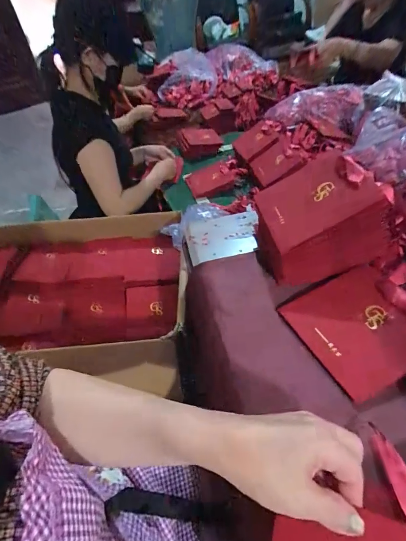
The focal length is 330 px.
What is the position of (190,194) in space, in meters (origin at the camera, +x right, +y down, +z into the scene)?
(-0.046, -0.276, 1.200)

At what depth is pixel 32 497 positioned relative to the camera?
192 mm

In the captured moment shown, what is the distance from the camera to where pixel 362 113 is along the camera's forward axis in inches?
45.35

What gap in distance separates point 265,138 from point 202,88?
88.0 centimetres

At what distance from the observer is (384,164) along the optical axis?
51.2 centimetres

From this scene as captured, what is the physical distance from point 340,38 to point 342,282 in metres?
1.505

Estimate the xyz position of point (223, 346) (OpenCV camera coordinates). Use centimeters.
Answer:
(2.8, 10.2, 44.4)

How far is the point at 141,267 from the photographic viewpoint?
2.812 ft

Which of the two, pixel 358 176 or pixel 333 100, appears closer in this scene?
pixel 358 176

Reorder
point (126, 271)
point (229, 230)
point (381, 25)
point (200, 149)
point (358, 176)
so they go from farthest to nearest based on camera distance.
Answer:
point (381, 25) > point (200, 149) > point (126, 271) > point (229, 230) > point (358, 176)

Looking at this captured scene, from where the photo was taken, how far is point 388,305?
0.396 m

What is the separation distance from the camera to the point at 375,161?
522 millimetres

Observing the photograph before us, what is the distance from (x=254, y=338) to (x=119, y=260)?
52.1 centimetres

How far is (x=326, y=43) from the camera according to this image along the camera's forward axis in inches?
56.86

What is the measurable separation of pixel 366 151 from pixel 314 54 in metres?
1.191

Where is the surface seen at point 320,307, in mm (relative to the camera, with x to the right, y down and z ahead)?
(151, 47, 425)

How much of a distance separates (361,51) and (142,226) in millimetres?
1553

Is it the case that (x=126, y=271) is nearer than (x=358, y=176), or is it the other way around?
(x=358, y=176)

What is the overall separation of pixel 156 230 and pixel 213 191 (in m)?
0.404

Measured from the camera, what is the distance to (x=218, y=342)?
0.448 metres

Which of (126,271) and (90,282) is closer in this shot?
(90,282)

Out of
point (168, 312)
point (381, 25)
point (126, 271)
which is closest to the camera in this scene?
point (168, 312)

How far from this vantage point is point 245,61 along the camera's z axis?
6.656ft
